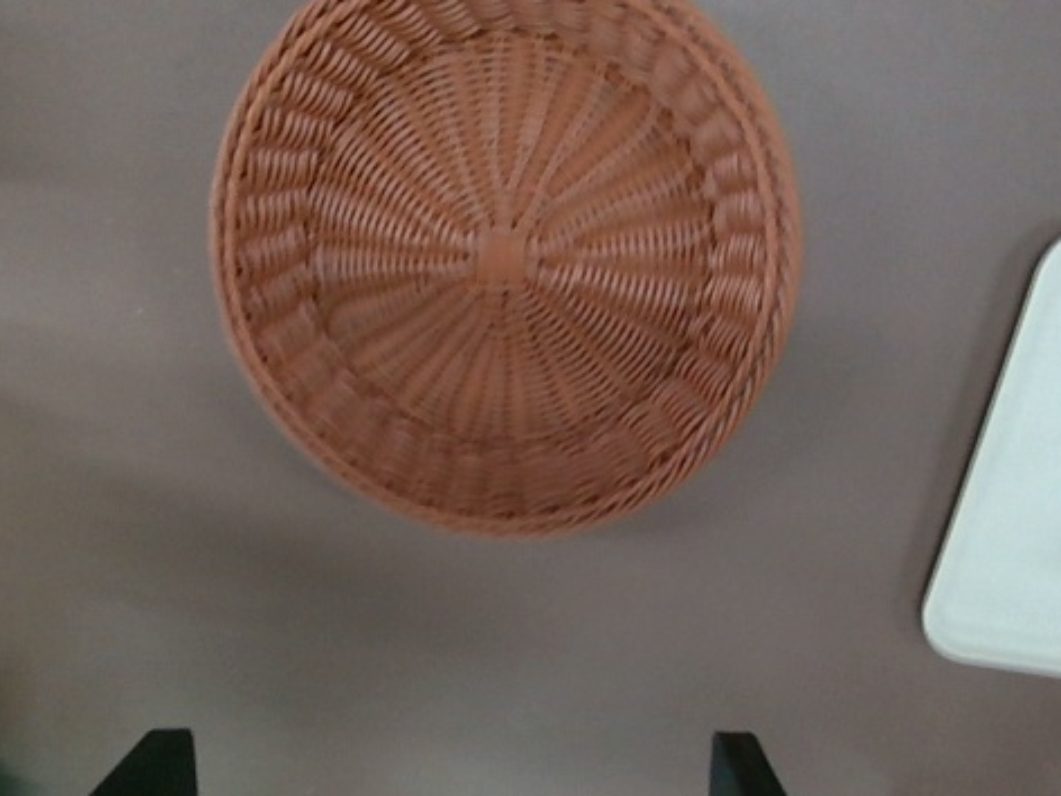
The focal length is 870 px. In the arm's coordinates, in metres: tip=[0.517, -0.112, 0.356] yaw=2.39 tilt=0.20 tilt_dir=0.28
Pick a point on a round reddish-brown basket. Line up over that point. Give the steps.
Round reddish-brown basket: at (506, 205)
Spot straight below the gripper: (563, 353)
Error right in the image ≈ -0.031 m
Error up in the image ≈ 0.080 m
Image right, in the arm's axes = (cos(yaw), sin(yaw)) = (cos(2.39), sin(2.39)) = (-0.731, 0.683)
Image up, in the arm's axes = (-sin(yaw), cos(yaw)) = (-0.683, -0.731)
Move = error right · image right + error up · image up = -0.031 · (-0.731, 0.683) + 0.080 · (-0.683, -0.731) = (-0.032, -0.080) m
Target = tip + move = (0.517, -0.112) + (-0.032, -0.080) = (0.485, -0.192) m
Distance to move = √((-0.032)² + (-0.080)²) = 0.086 m
Lined up already (within 0.02 m)? 0.086 ≥ 0.02, so no
